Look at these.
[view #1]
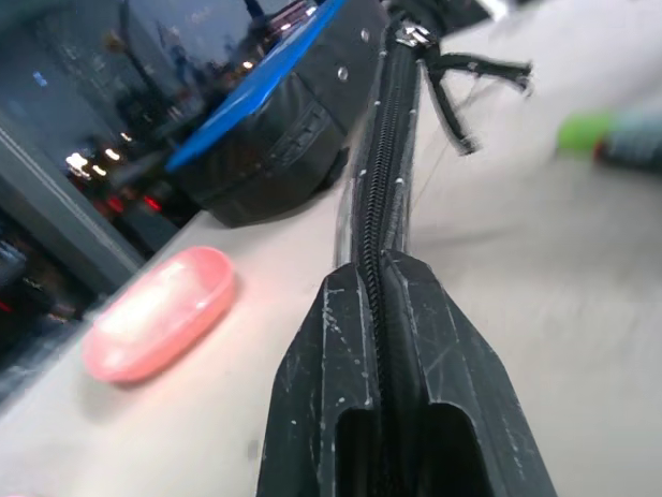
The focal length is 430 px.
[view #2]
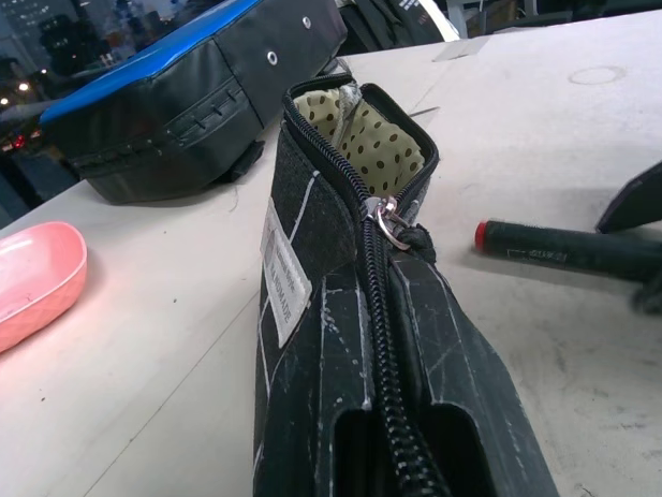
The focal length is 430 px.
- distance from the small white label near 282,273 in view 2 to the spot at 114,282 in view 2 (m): 0.229
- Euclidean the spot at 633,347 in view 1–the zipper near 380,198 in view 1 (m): 0.141
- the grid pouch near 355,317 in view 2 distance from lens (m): 0.067
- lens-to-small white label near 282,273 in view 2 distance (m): 0.147
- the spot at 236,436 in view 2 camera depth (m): 0.182
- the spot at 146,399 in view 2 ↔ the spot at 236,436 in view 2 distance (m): 0.062
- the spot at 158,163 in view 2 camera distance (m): 0.372
